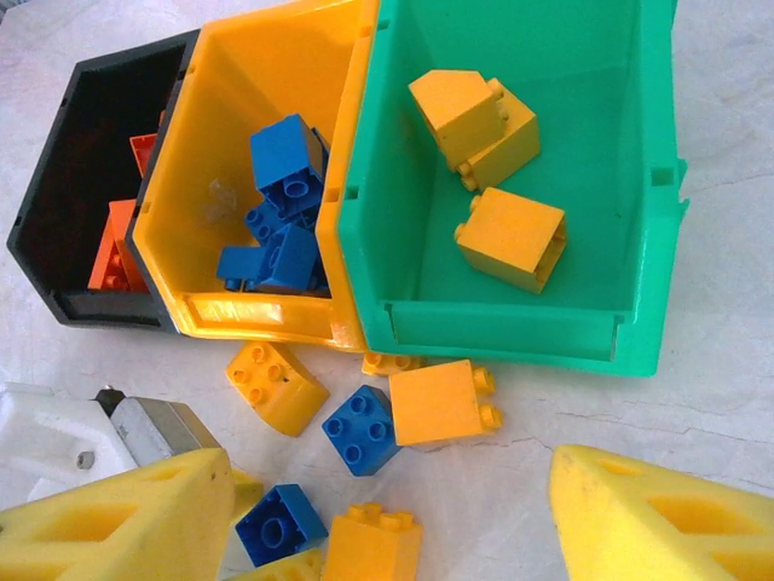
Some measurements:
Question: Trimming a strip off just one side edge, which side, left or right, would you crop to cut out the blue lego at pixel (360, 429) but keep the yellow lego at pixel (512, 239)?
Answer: Left

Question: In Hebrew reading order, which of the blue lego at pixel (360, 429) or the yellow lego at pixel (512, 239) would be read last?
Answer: The blue lego

